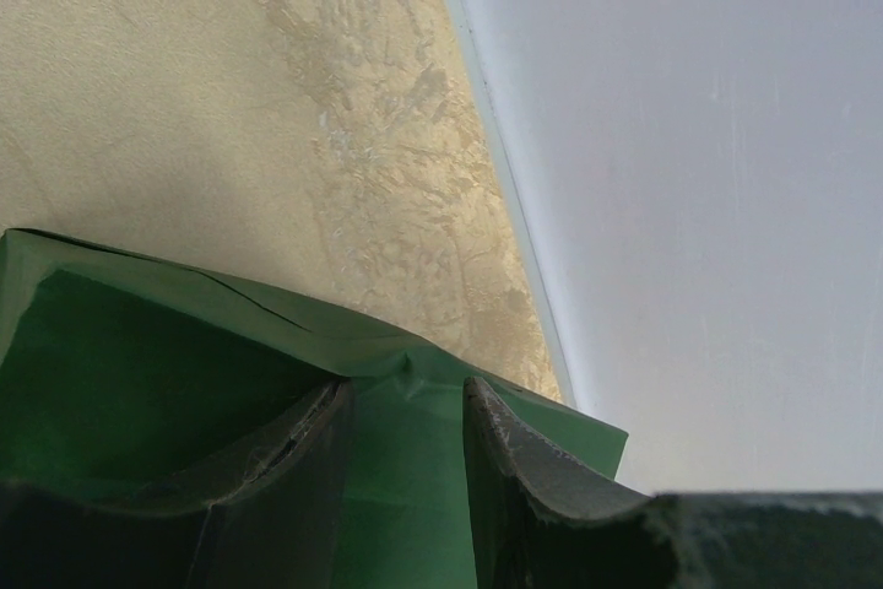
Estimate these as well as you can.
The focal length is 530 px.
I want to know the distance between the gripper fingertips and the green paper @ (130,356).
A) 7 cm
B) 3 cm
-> A)
